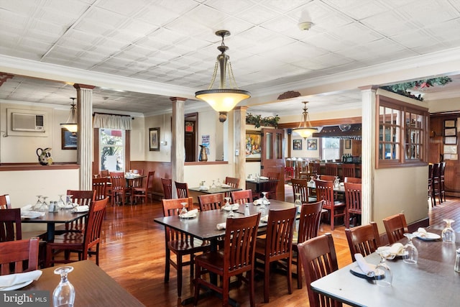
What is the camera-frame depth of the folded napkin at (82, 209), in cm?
368.6
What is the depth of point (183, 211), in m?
3.219
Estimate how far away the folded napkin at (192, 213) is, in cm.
320.2
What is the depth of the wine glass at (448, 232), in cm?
227.9
